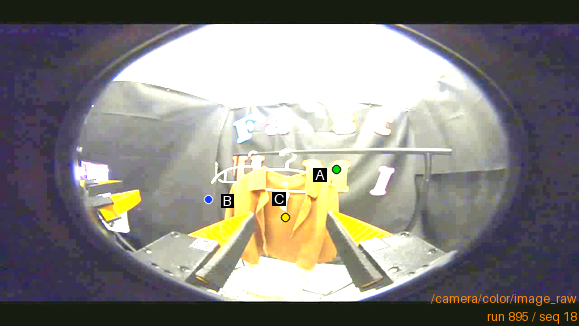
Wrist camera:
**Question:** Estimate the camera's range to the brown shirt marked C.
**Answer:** I'd say 21.2 inches.

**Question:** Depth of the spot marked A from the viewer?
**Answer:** The camera is 38.7 inches from the spot marked A.

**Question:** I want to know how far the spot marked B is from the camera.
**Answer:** Approximately 41.1 inches.

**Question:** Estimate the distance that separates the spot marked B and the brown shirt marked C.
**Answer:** ~34.2 inches

